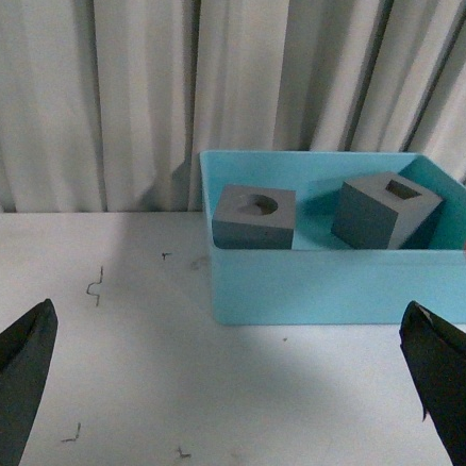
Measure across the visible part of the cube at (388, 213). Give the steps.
True size ≈ 11.8 cm
Opposite edges: (339, 202), (436, 224)
Size in pixels = √((436 - 339)² + (224 - 202)²) = 99 px
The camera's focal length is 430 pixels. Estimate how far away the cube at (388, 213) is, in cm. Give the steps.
Distance from the camera = focal length · true size / size in pixels = 430 · 11.8 / 99 = 51.3 cm
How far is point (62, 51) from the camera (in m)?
0.500
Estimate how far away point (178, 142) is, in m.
0.576
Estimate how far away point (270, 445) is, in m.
0.335
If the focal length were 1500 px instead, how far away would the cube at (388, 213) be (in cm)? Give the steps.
Distance from the camera = focal length · true size / size in pixels = 1500 · 11.8 / 99 = 178.8 cm
